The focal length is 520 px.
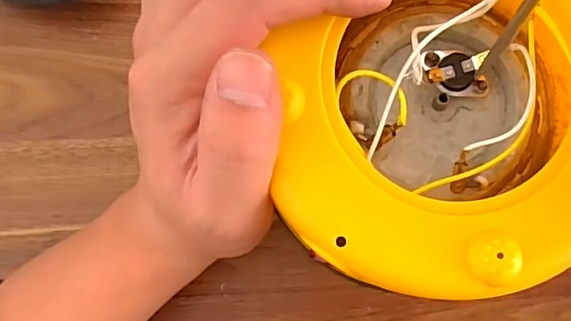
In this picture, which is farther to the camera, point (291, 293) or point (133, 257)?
point (291, 293)

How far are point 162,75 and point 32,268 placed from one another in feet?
0.391

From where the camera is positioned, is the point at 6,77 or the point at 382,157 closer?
the point at 382,157

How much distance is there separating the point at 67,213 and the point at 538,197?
0.239 metres

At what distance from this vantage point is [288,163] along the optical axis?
0.583 ft

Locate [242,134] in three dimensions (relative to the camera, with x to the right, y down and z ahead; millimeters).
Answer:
(-11, -8, 158)

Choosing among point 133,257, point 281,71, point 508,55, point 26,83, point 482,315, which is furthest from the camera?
point 26,83

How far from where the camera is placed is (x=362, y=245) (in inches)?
6.84

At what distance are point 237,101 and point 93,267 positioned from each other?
113 millimetres

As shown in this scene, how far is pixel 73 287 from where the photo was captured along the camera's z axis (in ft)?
0.748

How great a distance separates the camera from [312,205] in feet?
0.580

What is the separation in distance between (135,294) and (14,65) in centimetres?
16.1

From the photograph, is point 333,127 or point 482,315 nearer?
point 333,127

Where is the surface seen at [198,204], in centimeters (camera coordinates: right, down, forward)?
(-2.7, 1.4, 18.0)

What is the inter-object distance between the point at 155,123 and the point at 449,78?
11.3 cm

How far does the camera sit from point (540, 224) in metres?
0.166

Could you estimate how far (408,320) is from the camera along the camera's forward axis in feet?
0.913

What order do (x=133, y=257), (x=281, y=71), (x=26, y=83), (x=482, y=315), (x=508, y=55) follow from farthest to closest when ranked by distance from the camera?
(x=26, y=83), (x=482, y=315), (x=133, y=257), (x=508, y=55), (x=281, y=71)

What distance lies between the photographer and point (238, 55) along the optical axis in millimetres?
155

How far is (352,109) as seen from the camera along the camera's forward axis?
0.682 ft

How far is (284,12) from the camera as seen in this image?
16.8cm

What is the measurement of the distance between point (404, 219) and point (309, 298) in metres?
0.128

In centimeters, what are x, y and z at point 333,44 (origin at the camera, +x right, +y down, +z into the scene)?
(1.8, -4.2, 18.5)
